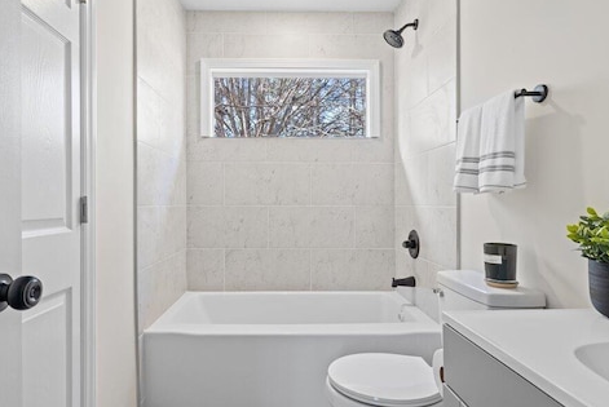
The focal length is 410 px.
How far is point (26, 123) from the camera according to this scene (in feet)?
3.57

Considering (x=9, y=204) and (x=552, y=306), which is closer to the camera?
(x=9, y=204)

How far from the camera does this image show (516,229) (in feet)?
5.00

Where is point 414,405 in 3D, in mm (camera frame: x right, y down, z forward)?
(362, 668, 1363)

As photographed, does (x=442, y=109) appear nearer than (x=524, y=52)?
No

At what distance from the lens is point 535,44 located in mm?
1415

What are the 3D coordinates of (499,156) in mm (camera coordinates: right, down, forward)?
(648, -154, 1392)

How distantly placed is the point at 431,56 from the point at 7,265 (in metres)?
2.23

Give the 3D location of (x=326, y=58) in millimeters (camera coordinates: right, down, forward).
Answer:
(155, -1050, 2985)

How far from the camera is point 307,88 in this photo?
3.10 metres

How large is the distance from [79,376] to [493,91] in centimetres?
190

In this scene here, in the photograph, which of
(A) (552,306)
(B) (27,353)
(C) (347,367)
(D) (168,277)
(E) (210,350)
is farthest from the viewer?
(D) (168,277)

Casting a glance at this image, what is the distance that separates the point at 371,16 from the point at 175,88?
4.95 ft

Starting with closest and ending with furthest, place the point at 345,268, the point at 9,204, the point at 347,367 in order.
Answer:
the point at 9,204 → the point at 347,367 → the point at 345,268

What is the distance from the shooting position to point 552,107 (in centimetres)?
133

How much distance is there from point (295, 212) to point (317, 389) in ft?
4.23

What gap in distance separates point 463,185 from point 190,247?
2.00m

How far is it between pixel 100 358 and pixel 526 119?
71.2 inches

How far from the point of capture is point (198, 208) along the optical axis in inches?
115

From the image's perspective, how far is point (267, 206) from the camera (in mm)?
2961

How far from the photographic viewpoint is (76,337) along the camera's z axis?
1.36 meters

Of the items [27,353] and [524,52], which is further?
[524,52]

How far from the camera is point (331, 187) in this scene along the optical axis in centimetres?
300
